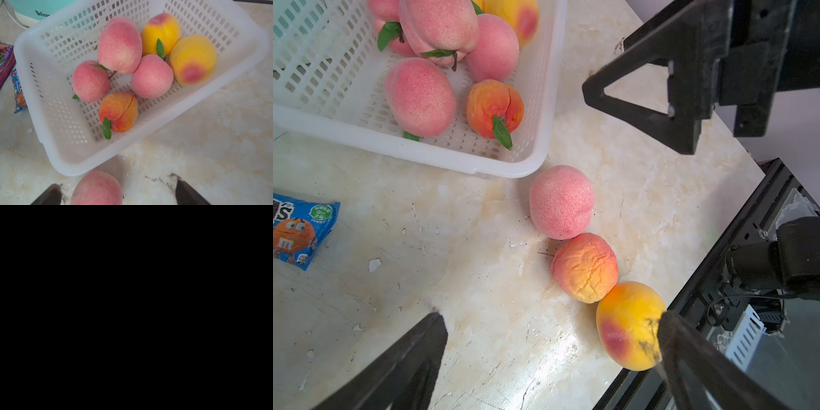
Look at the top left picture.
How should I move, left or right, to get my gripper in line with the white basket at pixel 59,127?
Looks like left.
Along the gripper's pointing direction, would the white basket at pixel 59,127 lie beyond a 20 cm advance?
nope
